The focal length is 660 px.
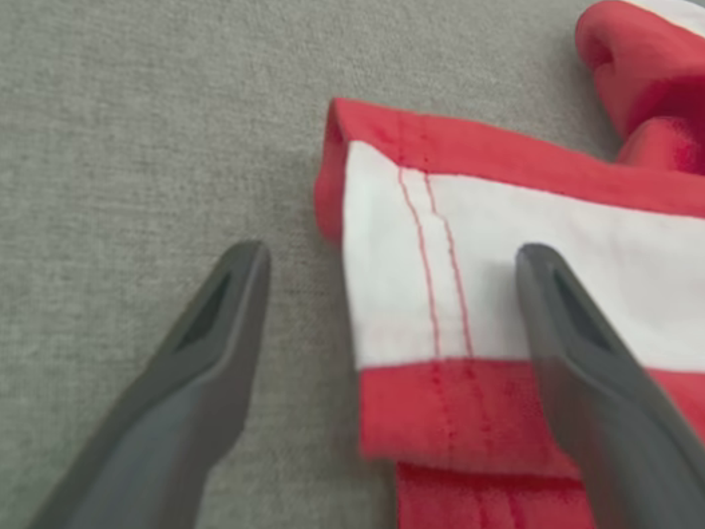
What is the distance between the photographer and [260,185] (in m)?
0.14

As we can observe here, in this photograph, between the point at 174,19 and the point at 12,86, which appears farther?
the point at 174,19

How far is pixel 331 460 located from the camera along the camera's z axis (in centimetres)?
11.8

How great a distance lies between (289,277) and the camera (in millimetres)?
134

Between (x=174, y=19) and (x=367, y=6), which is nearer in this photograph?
(x=174, y=19)

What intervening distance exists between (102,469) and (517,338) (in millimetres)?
63

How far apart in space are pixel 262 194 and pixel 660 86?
0.12 metres

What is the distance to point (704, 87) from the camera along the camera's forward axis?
183mm

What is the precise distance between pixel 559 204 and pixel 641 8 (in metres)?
0.15

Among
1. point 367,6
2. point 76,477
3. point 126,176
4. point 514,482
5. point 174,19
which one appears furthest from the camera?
point 367,6

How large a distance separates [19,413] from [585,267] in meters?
0.10

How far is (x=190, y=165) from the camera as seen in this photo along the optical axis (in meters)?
0.14

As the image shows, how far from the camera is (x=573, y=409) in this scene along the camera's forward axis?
7.8 cm

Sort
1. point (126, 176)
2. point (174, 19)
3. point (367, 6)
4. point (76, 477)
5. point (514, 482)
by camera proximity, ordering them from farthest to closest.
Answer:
1. point (367, 6)
2. point (174, 19)
3. point (126, 176)
4. point (514, 482)
5. point (76, 477)

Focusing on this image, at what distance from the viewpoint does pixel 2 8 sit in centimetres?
14.4

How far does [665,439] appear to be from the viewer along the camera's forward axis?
0.07 metres

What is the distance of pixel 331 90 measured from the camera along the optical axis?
17.1 cm

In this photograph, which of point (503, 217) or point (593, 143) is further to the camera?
point (593, 143)

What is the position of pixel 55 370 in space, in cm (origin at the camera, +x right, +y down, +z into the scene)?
(-4.6, 1.6, 10.9)

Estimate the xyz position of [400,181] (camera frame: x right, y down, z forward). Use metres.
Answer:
(0.009, -0.015, 0.117)

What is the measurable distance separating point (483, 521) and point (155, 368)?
0.197 feet

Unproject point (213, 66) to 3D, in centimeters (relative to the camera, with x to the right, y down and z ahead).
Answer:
(-3.3, -4.8, 15.9)

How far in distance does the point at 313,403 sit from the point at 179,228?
0.139 feet
